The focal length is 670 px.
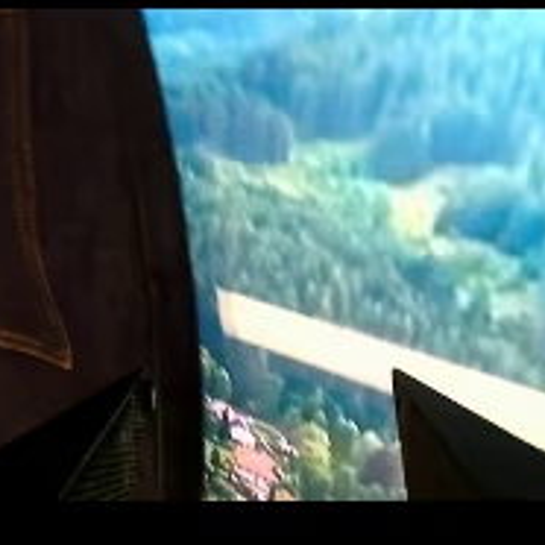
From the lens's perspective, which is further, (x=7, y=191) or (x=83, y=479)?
(x=7, y=191)

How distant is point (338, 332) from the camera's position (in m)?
0.252

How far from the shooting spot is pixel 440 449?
0.133 metres

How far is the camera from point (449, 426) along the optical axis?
133 mm

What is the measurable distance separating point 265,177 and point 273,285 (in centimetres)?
4.3

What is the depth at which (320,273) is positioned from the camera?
24.8 cm

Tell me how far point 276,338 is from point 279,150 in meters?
0.075

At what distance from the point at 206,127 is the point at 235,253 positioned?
0.050m

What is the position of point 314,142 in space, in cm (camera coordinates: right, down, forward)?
(1.4, -4.4, 23.1)

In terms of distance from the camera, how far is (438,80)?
0.666 ft

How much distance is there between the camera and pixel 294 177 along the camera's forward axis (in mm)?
240

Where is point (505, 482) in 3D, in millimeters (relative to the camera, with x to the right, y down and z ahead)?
(38, 34, 110)

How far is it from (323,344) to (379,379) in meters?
0.025

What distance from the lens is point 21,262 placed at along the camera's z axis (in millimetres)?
318

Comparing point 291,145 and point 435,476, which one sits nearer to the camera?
point 435,476

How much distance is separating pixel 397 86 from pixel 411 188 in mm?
32

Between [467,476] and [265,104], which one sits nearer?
[467,476]

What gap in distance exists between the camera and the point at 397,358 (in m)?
0.242

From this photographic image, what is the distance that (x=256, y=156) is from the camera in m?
0.246

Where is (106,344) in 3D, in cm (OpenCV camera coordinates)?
(-7.7, 3.4, 31.1)

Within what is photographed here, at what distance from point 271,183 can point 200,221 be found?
1.51 inches
